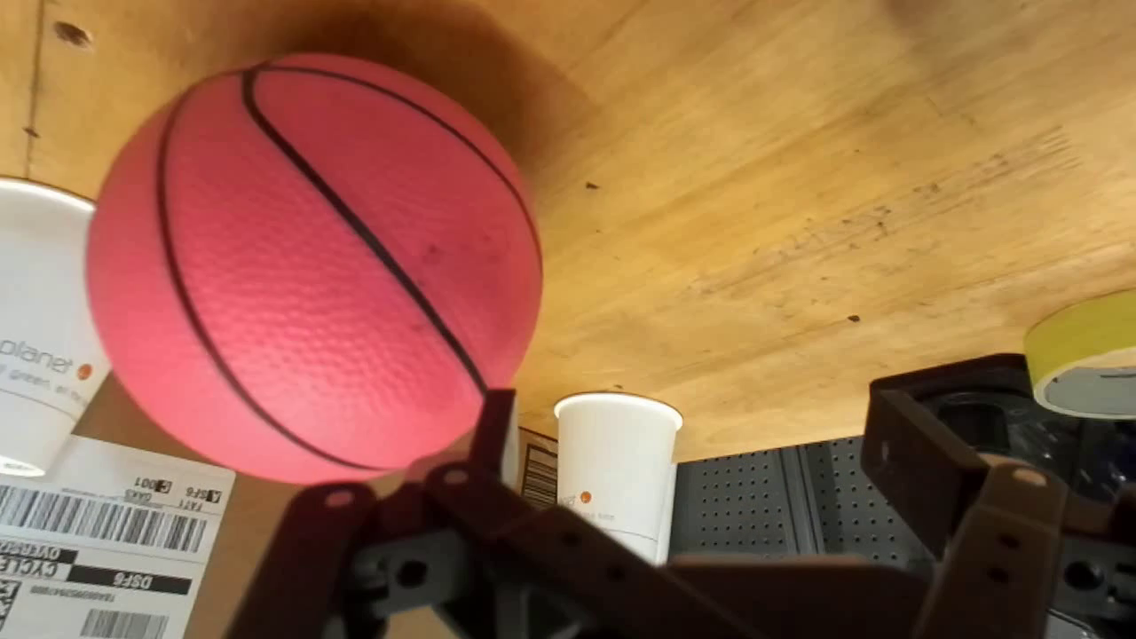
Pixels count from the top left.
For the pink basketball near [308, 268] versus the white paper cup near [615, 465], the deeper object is the white paper cup.
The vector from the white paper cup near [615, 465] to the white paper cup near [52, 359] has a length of 0.284 m.
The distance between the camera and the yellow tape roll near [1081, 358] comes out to 0.254 m.
